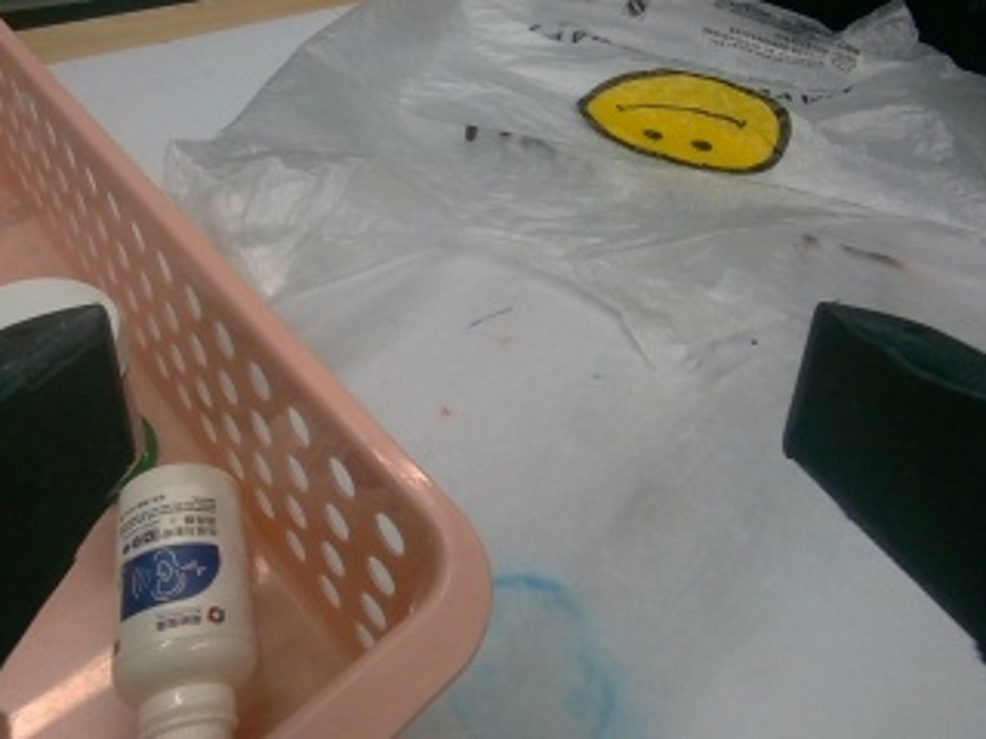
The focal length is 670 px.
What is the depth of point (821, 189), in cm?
36.1
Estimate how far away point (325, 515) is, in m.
0.143
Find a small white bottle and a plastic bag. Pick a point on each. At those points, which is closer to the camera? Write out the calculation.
Small white bottle: pixel (186, 642), depth ~ 14.1 cm
Plastic bag: pixel (550, 284), depth ~ 28.4 cm
Comparison: 14.1 < 28.4
Closer: small white bottle
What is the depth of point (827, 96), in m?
0.438
